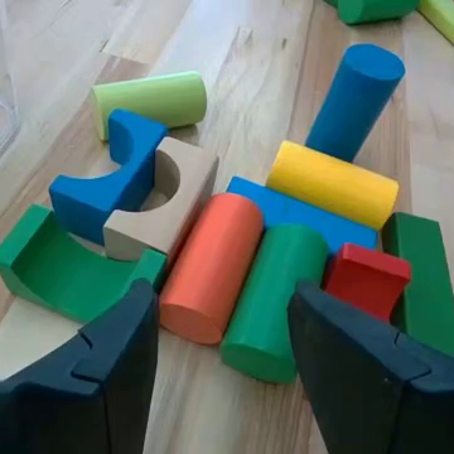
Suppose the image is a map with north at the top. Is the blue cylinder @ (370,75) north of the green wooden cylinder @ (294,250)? yes
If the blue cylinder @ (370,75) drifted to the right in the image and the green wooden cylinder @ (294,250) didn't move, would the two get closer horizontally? no
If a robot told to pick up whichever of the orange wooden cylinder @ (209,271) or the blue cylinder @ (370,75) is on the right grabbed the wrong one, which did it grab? the orange wooden cylinder
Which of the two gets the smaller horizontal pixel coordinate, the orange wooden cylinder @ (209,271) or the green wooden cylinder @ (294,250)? the orange wooden cylinder
